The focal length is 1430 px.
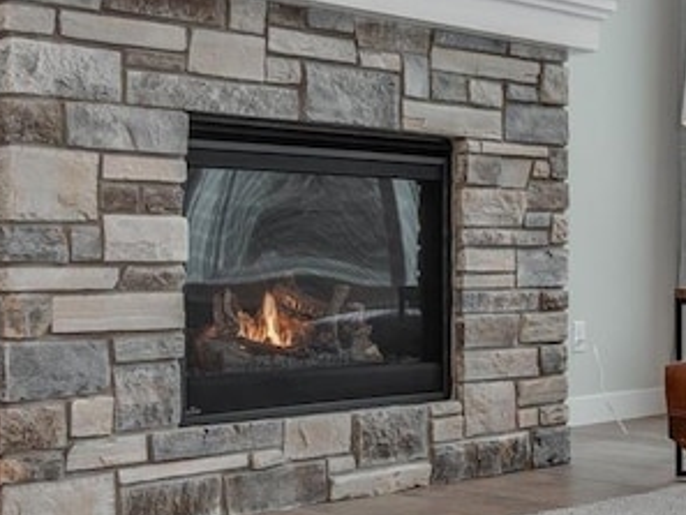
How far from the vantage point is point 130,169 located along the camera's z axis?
3298mm

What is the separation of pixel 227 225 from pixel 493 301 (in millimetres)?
936

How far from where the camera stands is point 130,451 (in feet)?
10.8

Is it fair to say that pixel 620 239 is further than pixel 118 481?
Yes

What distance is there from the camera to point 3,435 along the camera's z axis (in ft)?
10.1

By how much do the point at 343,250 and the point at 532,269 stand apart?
700mm

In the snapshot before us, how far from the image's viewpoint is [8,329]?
3081 mm

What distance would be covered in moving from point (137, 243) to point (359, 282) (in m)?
0.82

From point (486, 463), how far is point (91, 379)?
4.42 feet

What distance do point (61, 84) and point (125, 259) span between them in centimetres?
42

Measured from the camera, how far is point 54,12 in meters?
3.16

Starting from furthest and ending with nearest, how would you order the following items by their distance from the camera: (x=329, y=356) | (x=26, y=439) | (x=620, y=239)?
(x=620, y=239), (x=329, y=356), (x=26, y=439)

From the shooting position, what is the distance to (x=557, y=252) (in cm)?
438

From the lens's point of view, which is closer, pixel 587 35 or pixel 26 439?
pixel 26 439

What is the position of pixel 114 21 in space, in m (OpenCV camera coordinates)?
(-0.52, -0.53, 3.27)

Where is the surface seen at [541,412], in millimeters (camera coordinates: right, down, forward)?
(602, 469, 4294)

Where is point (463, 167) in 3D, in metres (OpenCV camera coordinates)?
(0.35, -0.26, 4.09)

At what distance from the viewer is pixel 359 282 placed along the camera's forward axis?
12.9ft

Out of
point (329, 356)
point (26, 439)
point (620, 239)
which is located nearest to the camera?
point (26, 439)

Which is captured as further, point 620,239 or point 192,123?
point 620,239

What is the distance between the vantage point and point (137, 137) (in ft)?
10.9

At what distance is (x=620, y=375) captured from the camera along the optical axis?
536 cm

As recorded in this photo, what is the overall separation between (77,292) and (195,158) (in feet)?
1.61
